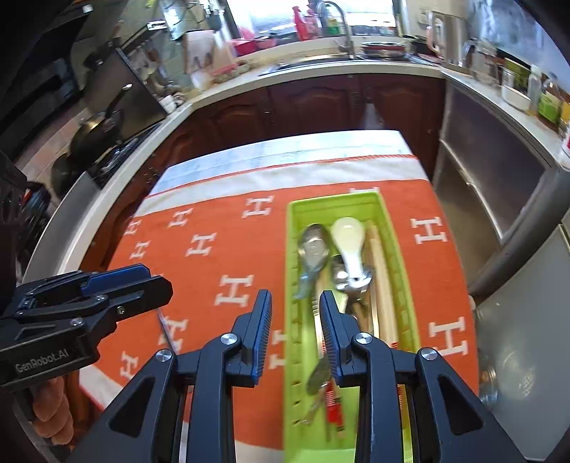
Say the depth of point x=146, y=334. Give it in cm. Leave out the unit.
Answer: 26.0
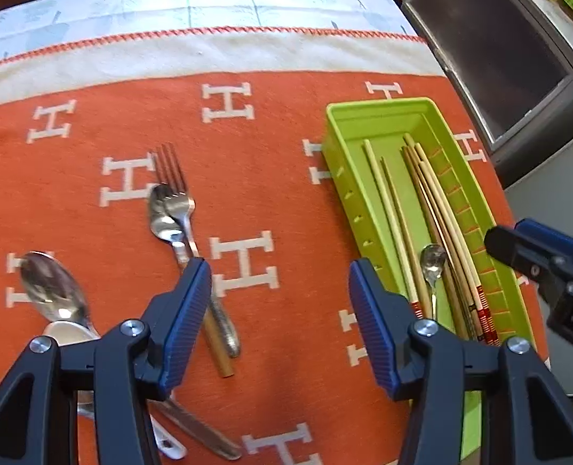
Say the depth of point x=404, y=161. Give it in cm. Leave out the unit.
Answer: 29.6
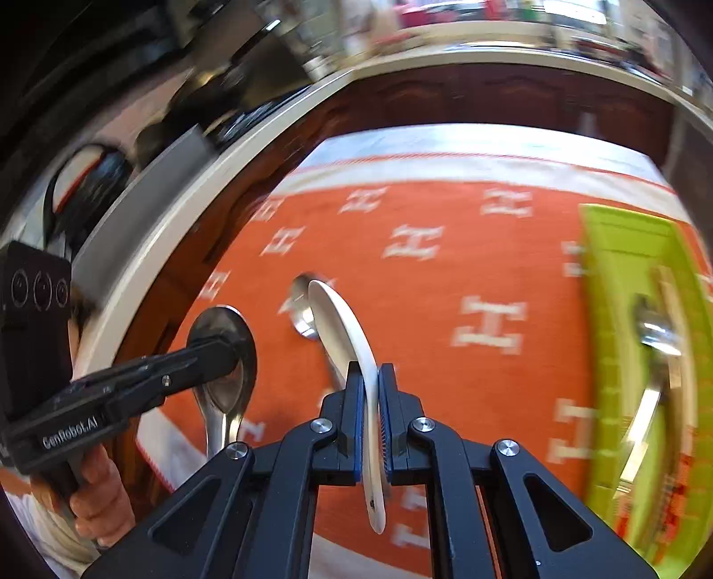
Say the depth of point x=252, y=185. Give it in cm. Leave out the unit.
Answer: 47.8
